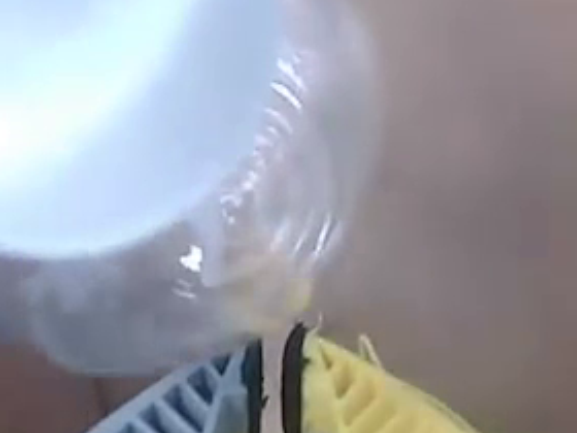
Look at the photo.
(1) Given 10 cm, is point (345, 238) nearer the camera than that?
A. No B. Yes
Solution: A
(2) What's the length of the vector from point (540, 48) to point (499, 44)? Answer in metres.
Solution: 0.008 m.
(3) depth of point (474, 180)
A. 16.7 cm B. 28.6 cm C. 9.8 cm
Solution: A
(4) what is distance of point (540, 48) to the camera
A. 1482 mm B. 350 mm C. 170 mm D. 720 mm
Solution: C
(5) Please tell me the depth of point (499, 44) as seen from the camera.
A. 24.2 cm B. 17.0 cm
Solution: B
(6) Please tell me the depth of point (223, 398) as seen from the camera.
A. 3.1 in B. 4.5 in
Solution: B
